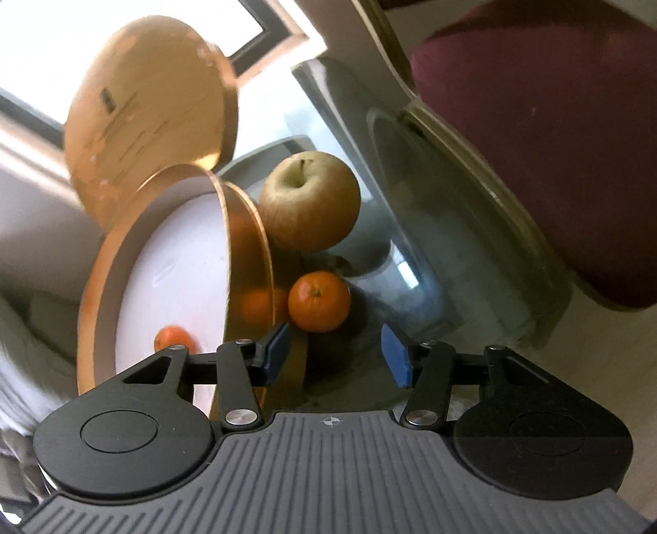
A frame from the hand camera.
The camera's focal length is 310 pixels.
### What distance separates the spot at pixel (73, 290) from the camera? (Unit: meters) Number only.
0.593

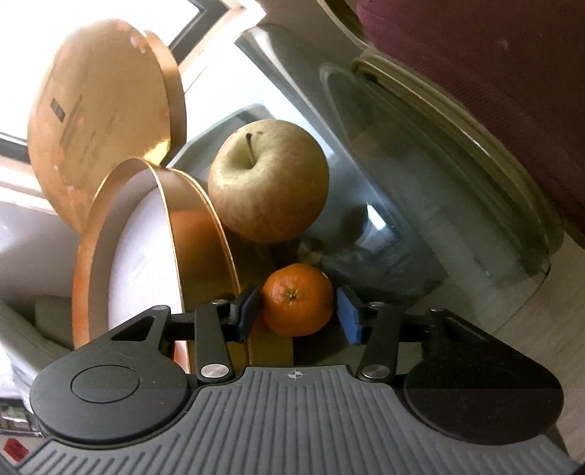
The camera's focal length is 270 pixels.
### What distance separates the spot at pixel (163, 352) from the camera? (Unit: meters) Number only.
0.069

